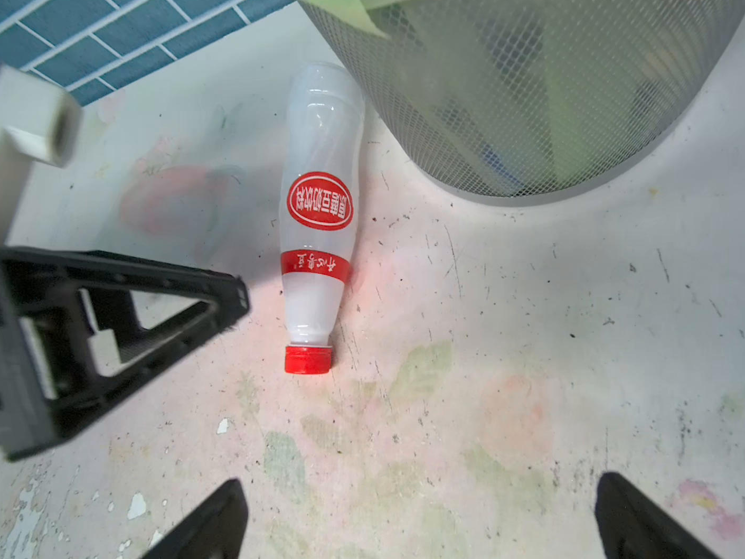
> Determine how far the end effector tips are from the bin seen at (533, 96). (Unit: cm)
Approx. 14.8 centimetres.
